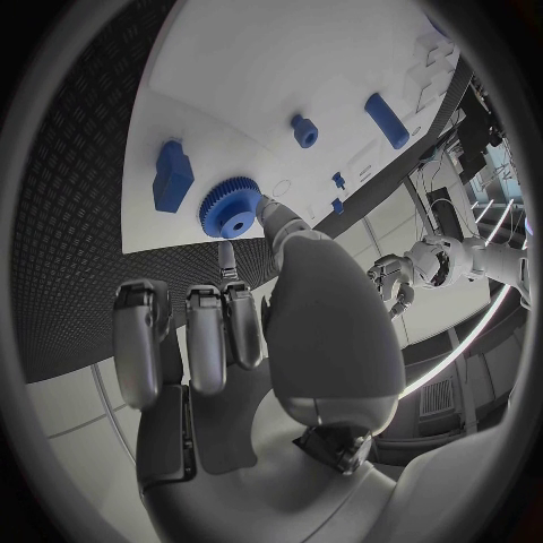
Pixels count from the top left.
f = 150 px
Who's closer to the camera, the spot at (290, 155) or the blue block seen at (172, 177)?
The blue block seen at (172, 177), it seems.
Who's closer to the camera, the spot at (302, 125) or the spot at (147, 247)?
The spot at (302, 125), it seems.
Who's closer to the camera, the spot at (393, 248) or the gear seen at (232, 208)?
The gear seen at (232, 208), it seems.
